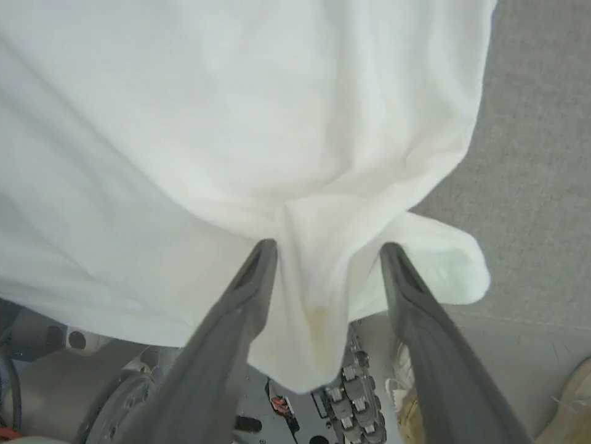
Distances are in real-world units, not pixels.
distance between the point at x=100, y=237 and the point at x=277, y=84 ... 10 centimetres.
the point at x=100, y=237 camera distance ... 14 centimetres.
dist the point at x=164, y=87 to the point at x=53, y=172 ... 7 centimetres.
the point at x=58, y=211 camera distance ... 14 centimetres.
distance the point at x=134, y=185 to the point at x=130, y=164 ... 1 centimetre.
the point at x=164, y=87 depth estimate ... 12 centimetres.
